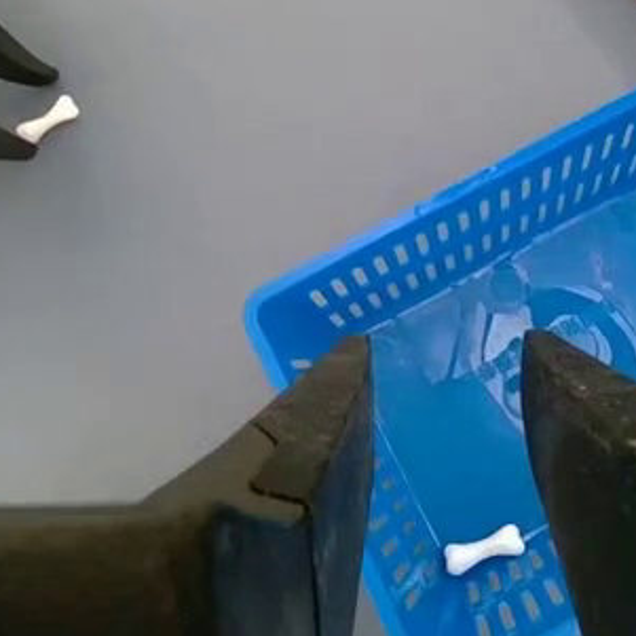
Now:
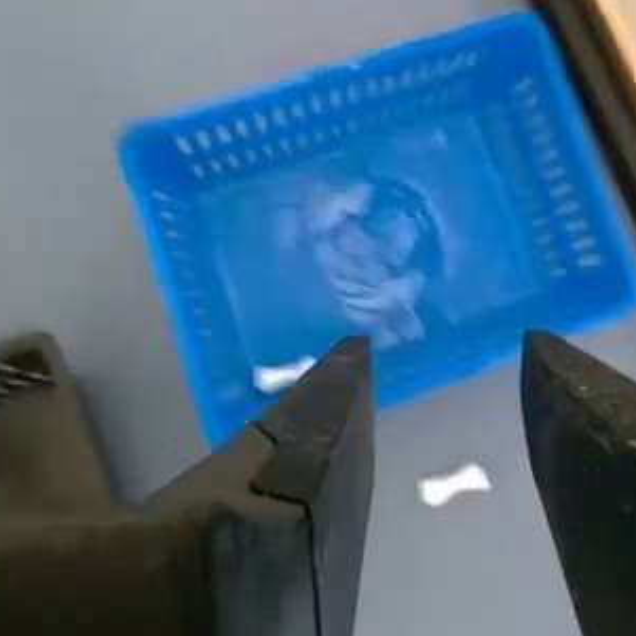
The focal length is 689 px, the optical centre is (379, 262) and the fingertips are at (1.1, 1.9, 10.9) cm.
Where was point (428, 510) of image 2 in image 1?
out of view
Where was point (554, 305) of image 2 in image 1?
out of view
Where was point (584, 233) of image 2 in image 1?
out of view
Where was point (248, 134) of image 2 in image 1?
[387, 269]
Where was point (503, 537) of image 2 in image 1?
out of view
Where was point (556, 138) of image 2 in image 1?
out of view
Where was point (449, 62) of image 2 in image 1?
[618, 138]
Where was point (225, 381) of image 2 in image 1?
[405, 569]
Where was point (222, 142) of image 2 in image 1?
[360, 284]
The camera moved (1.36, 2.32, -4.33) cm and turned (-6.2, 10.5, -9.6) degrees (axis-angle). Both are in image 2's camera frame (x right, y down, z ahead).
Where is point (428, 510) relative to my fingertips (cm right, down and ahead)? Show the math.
Match in image 1: out of view, so can't triangulate
Estimated depth ≈ 26.9 cm
Right of the camera = (x - centre x) × depth / focal length = (428 - 379) × 26.9 / 689 = 1.9 cm
Down from the camera = (y - centre y) × depth / focal length = (510 - 262) × 26.9 / 689 = 9.7 cm
From the fingertips = (right, down, depth) - fingertips = (1.9, 9.7, 26.9) - (1.1, 1.9, 10.9) = (0.8, 7.8, 16.0) cm
Between the fingers? no
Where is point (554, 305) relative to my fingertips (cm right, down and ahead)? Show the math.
Match in image 1: out of view, so can't triangulate
Estimated depth ≈ 26.4 cm
Right of the camera = (x - centre x) × depth / focal length = (554 - 379) × 26.4 / 689 = 6.7 cm
Down from the camera = (y - centre y) × depth / focal length = (305 - 262) × 26.4 / 689 = 1.6 cm
From the fingertips = (right, down, depth) - fingertips = (6.7, 1.6, 26.4) - (1.1, 1.9, 10.9) = (5.6, -0.3, 15.5) cm
Between the fingers? no
